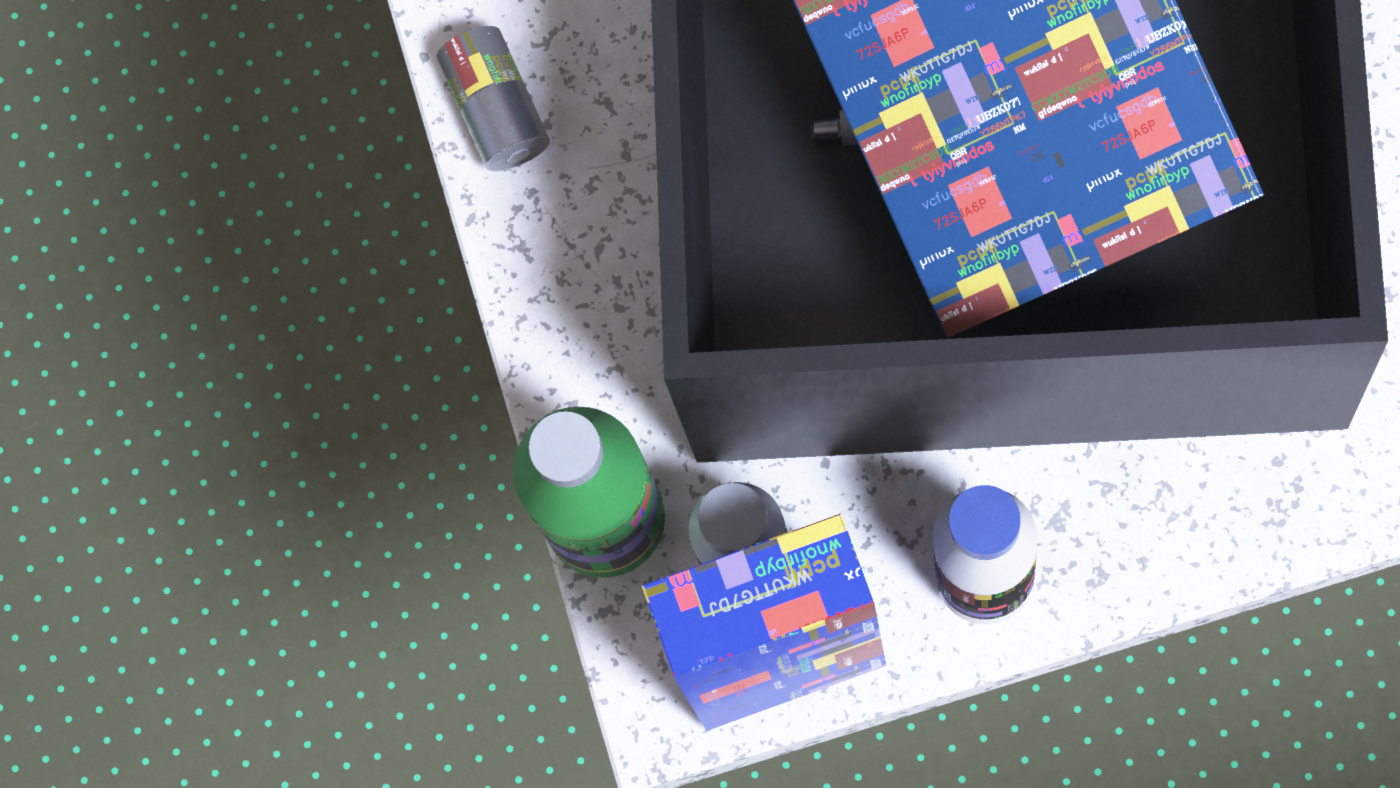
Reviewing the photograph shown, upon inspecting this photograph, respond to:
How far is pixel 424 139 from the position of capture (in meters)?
2.447

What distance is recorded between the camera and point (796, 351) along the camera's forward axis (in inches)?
57.90

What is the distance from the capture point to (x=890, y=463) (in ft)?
5.349

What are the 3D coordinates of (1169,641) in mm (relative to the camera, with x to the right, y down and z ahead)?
(310, 163, 2327)

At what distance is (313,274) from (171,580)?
9.13 inches

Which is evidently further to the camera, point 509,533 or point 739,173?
point 509,533

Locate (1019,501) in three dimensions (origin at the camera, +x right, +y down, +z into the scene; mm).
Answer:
(138, 46, 1522)

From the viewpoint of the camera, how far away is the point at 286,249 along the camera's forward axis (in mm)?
2437

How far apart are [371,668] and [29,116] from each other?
467 millimetres

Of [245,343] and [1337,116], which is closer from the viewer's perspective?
[1337,116]

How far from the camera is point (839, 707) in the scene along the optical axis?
1607 millimetres

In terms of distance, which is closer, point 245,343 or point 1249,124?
point 1249,124

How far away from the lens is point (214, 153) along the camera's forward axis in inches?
96.73

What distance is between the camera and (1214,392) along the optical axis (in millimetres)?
1533

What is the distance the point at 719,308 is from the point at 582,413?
0.491 feet

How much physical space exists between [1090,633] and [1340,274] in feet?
0.679

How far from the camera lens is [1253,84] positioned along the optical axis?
65.12 inches
